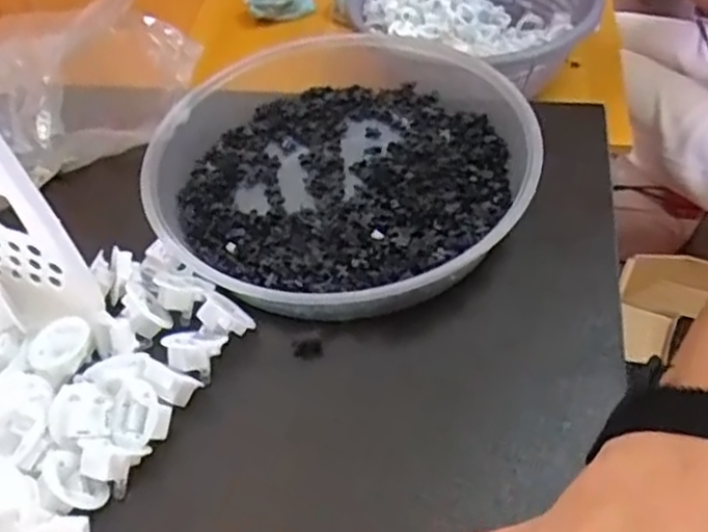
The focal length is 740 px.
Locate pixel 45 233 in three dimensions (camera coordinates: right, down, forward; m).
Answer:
(-0.152, -0.016, 0.367)

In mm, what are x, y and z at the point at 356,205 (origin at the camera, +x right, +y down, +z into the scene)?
(2, -37, 450)

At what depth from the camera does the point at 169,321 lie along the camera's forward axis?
40.5 centimetres

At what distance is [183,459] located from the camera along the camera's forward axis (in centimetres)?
37.4

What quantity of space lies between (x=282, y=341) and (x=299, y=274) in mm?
38

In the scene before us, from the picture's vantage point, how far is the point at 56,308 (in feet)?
1.331

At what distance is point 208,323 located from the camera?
39.2 cm

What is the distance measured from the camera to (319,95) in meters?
0.523

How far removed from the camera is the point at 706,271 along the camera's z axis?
86.0 cm

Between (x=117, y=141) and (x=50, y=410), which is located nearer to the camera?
(x=50, y=410)

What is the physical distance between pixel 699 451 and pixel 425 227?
0.235 meters

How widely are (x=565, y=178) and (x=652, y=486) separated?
10.63 inches

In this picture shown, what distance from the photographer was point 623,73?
3.312 feet

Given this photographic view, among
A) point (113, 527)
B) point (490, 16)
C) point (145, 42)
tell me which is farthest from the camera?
point (490, 16)

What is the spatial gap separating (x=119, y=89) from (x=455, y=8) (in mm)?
564

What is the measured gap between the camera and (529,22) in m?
0.999

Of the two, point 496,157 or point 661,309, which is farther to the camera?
point 661,309

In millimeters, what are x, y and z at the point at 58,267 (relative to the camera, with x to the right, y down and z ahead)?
(-152, 1, 383)

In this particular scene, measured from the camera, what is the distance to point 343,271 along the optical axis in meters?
0.417

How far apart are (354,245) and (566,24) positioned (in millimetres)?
649

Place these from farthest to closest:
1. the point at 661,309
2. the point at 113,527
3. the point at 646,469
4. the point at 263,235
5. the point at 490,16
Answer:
the point at 490,16
the point at 661,309
the point at 263,235
the point at 113,527
the point at 646,469

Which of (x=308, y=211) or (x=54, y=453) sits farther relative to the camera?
(x=308, y=211)

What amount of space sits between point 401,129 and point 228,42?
0.697 m
